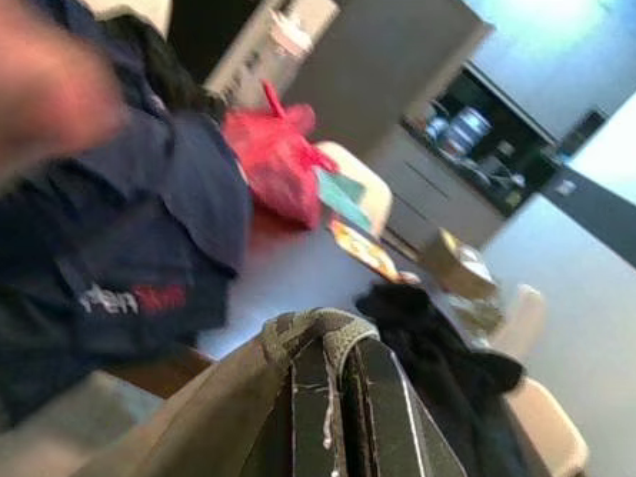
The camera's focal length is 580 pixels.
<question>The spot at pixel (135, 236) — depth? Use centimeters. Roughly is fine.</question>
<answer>39 centimeters</answer>
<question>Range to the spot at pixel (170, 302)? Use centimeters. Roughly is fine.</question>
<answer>44 centimeters</answer>
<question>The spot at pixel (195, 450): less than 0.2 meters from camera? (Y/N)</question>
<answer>Y</answer>
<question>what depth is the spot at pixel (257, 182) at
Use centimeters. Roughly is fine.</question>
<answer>83 centimeters</answer>
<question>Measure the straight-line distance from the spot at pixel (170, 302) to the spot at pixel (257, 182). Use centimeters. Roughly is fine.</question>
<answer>41 centimeters</answer>
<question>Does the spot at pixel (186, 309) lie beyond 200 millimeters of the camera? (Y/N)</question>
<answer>Y</answer>
